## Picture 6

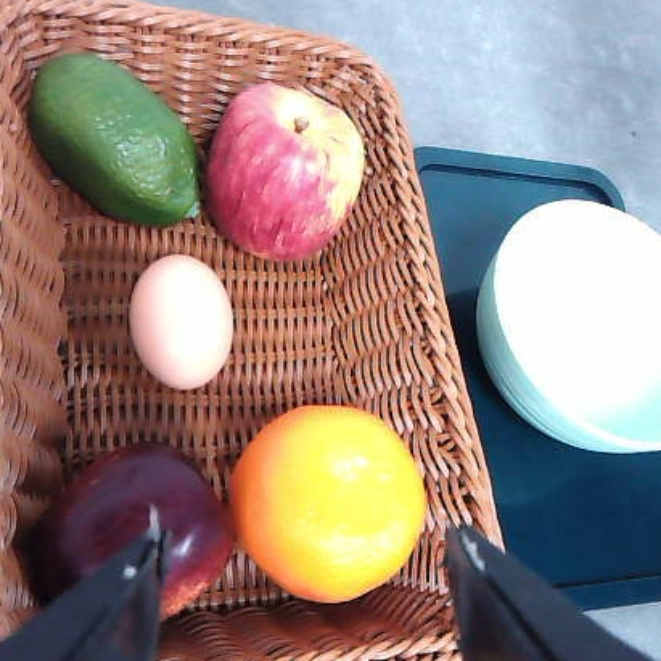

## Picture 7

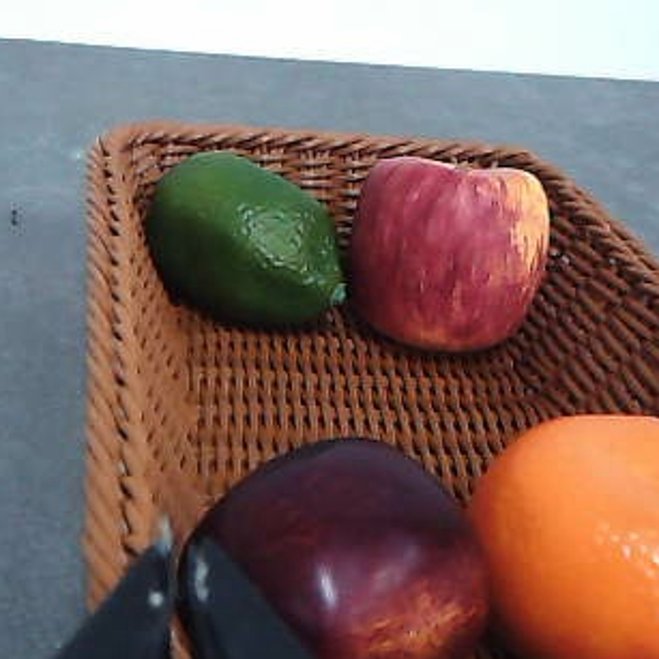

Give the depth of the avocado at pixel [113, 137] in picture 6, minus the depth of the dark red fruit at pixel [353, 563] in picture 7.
107 millimetres
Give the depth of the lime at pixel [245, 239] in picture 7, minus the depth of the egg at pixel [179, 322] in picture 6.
51 millimetres
